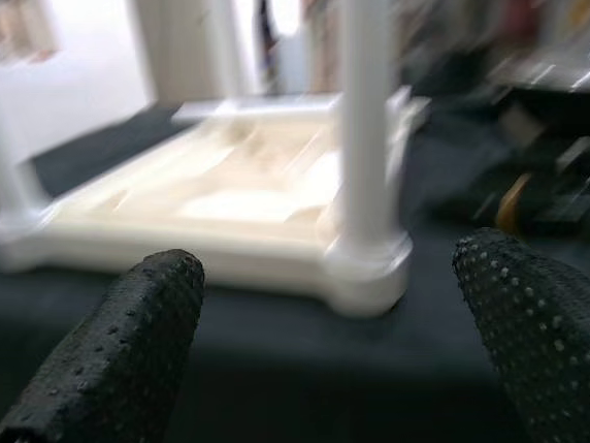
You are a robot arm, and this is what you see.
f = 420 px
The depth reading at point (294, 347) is 294 millimetres.
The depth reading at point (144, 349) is 68 millimetres.
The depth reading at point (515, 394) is 74 millimetres.
